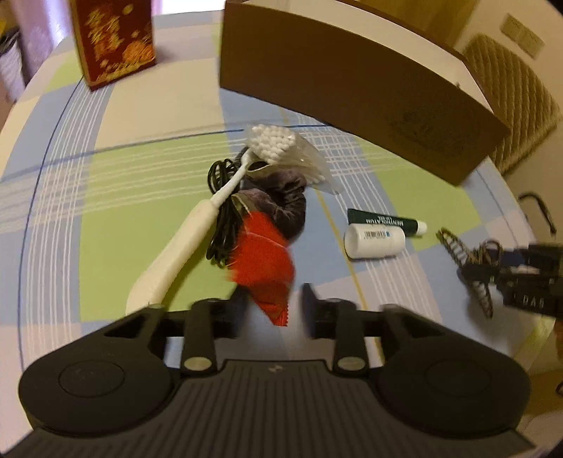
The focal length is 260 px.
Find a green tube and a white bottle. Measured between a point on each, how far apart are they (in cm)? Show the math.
Green tube: pixel (411, 226), depth ≈ 22.1 cm
White bottle: pixel (364, 240), depth ≈ 19.1 cm
Offset across the image ≈ 6.0 cm
Depth offset = 22.1 - 19.1 = 3.0 cm
Total distance = √(offset across the image² + depth offset²) = √(6.0² + 3.0²) = 6.7 cm
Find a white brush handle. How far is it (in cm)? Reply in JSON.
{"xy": [153, 283], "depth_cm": 15.4}
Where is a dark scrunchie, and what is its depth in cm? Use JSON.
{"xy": [276, 194], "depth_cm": 19.4}
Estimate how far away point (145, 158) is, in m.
0.226
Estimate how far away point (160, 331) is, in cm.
7.7
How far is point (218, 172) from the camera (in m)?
0.228
